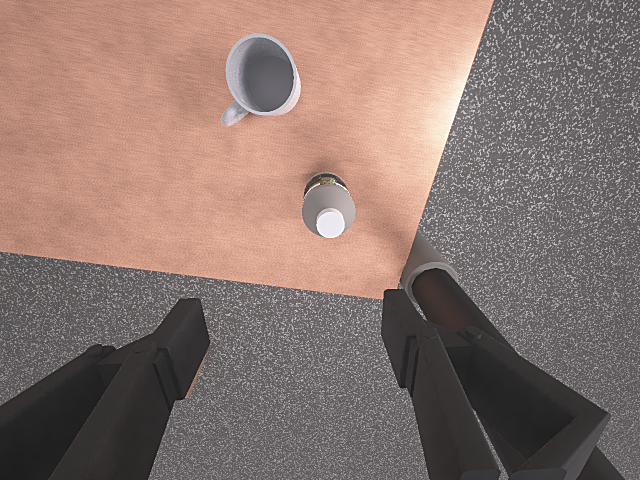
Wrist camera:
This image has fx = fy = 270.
Query: Depth estimate for the bottle at 327,205, please. Report lengths in centimeters. Digits only.
Result: 30.1
Query: Between the mug at 260,78 and the bottle at 327,205, how far is it in centimeters? Digits only.
Result: 19.3
Query: What is the depth value of the spot at 578,16 in centimeters? Digits only.
Result: 110.1
Query: The spot at 262,233 and the spot at 498,216: distance in centimeters? Digits only.
Result: 146.1
Query: What depth would a depth sensor at the camera report for the mug at 260,78 in centimeters? Digits only.
Result: 34.6
